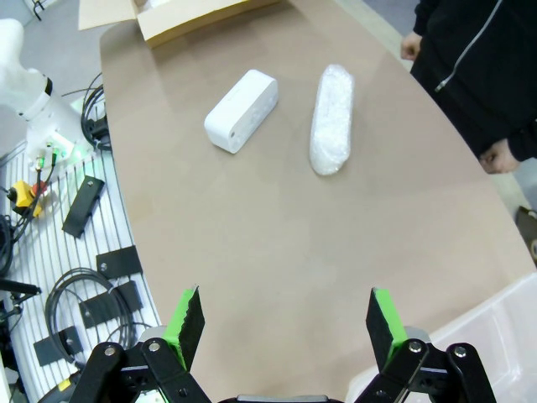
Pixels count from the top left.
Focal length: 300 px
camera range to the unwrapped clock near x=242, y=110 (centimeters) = 43.7
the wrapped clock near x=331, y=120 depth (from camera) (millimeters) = 411
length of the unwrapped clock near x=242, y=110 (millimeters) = 141
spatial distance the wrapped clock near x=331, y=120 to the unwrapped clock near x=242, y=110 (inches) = 5.3
